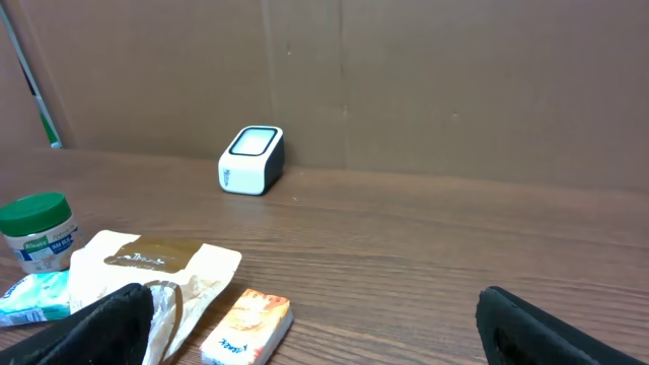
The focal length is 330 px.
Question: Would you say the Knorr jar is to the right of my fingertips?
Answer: No

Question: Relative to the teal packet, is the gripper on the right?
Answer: Yes

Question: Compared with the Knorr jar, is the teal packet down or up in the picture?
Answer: down

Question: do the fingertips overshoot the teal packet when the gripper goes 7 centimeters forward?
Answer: No

